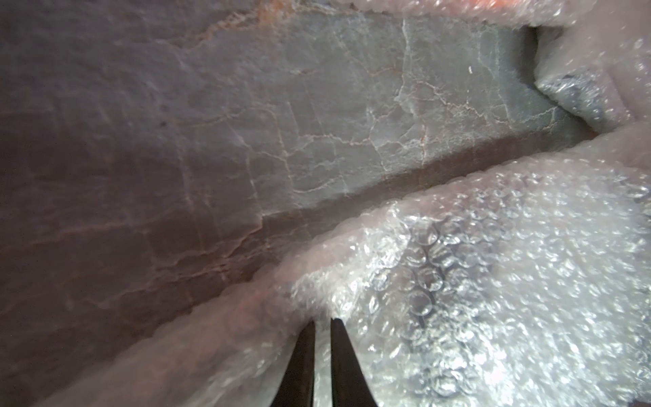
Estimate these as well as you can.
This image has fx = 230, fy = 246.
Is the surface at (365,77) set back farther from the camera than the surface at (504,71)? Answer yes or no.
No
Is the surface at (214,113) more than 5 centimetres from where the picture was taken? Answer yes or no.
Yes
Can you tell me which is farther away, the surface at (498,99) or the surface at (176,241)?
surface at (498,99)
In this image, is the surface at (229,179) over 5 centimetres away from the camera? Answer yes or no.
Yes
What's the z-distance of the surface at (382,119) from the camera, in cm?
10.6
